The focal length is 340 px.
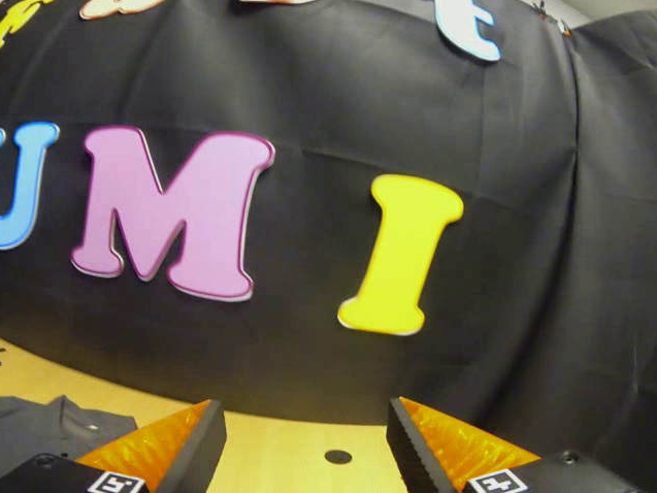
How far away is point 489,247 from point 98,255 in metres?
0.713

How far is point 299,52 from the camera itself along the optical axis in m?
0.474

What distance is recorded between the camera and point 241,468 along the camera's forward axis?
0.415m

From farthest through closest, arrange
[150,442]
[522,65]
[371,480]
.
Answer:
[522,65], [371,480], [150,442]

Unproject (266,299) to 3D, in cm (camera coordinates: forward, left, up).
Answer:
(54.6, 10.4, -10.2)

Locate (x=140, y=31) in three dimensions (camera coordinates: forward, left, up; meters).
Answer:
(0.422, 0.340, 0.477)

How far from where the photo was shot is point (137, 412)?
1.666 ft

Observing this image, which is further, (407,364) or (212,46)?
(407,364)

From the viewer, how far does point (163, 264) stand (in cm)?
51.1

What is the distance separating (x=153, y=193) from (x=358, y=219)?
1.120ft

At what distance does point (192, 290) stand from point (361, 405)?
43.8 centimetres

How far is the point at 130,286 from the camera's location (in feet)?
1.684

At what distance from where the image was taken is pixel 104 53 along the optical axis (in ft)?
1.386

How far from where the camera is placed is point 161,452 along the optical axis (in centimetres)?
7.9

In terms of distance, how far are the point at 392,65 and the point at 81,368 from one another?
97.3 cm

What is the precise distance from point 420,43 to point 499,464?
26.52 inches

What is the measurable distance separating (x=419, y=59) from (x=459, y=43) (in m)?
0.122

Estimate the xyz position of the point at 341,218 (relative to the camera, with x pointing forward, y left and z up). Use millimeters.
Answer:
(527, -22, 52)

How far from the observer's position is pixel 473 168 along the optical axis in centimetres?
53.6

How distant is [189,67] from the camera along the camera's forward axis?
1.491 feet

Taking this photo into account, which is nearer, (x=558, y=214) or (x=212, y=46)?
(x=212, y=46)

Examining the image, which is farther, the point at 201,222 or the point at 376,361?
the point at 376,361

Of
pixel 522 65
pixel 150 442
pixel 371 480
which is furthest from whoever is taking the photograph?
pixel 522 65
